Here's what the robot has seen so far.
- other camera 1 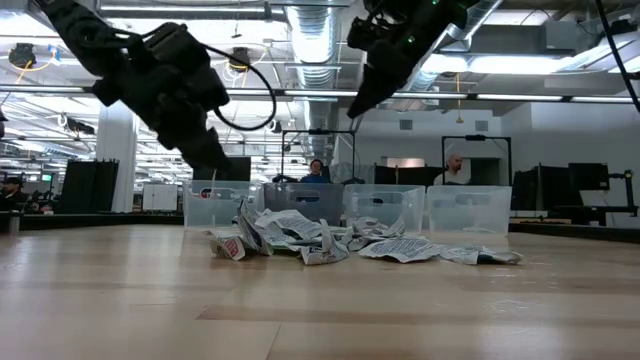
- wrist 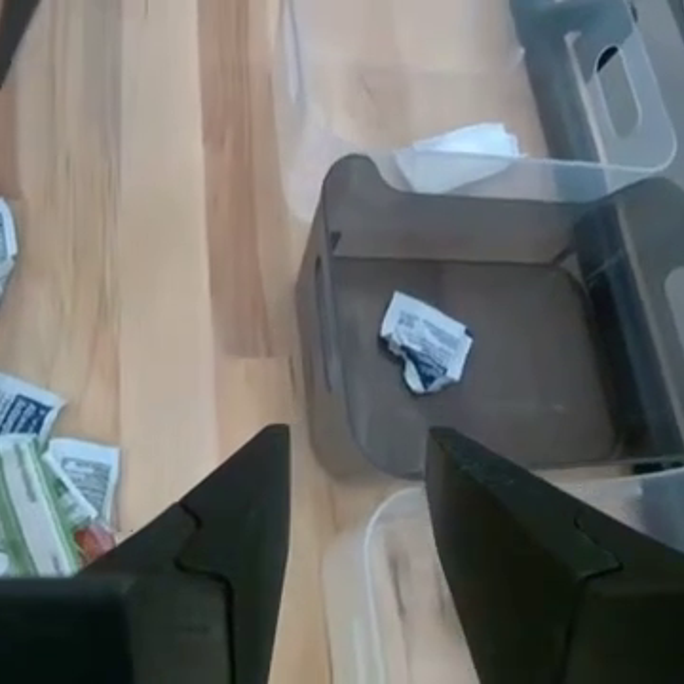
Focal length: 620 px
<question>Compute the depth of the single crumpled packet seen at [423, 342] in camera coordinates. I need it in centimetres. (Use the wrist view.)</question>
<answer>31.0 cm</answer>
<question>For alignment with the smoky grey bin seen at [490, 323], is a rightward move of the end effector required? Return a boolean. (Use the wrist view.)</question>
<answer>True</answer>
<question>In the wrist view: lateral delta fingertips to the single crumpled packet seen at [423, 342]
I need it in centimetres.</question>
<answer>5.0 cm right</answer>
